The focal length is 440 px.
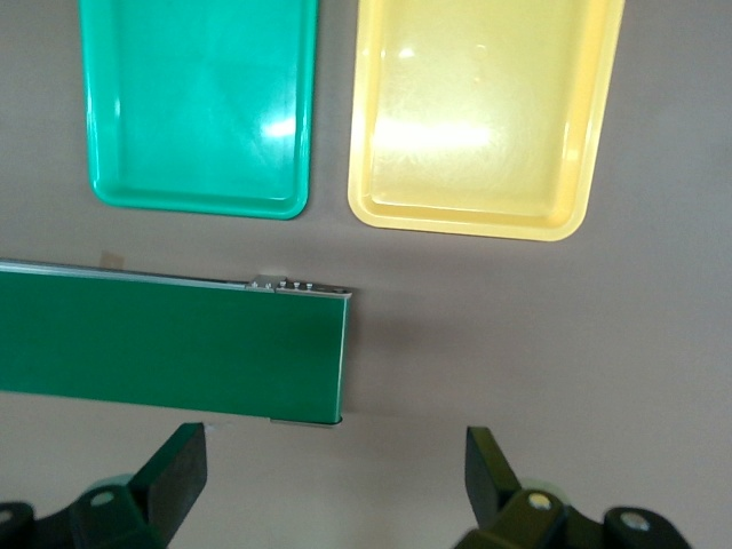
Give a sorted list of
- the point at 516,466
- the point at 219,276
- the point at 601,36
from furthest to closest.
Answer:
the point at 516,466 > the point at 219,276 > the point at 601,36

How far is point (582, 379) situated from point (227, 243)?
47.7 cm

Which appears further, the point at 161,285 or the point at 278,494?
the point at 278,494

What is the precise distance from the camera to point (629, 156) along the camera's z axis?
49.9cm

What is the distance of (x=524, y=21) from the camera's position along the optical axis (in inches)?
18.59

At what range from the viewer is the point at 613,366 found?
0.554 m

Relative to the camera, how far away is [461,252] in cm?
53.1

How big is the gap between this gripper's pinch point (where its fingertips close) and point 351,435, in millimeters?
453

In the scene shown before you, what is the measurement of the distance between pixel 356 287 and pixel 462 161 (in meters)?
0.194

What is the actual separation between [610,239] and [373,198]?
0.932 ft

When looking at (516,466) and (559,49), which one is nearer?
(559,49)

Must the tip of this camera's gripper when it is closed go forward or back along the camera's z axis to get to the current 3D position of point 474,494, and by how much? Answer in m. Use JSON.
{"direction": "back", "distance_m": 0.027}

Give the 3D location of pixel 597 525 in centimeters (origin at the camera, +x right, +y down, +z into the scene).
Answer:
(5.4, 5.9, 10.3)

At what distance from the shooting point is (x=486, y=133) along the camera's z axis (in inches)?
19.64

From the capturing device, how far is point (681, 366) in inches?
21.67

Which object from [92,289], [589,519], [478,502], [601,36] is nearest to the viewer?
[589,519]

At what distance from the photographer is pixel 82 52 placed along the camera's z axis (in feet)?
1.572

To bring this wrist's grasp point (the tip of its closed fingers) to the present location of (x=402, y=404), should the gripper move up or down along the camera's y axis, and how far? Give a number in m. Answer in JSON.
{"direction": "down", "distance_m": 0.107}

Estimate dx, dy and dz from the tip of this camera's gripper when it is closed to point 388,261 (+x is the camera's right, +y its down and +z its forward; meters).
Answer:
(0.034, -0.078, 0.373)

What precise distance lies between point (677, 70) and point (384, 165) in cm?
33.4

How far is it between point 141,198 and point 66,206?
4.24 inches

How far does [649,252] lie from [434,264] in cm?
25.5

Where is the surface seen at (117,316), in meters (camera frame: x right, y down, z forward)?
(-0.281, 0.044, 0.491)

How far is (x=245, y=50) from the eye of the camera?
0.492m

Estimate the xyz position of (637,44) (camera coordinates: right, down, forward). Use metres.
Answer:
(0.291, -0.252, 0.474)

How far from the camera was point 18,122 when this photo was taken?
51.9cm

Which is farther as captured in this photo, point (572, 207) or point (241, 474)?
point (241, 474)
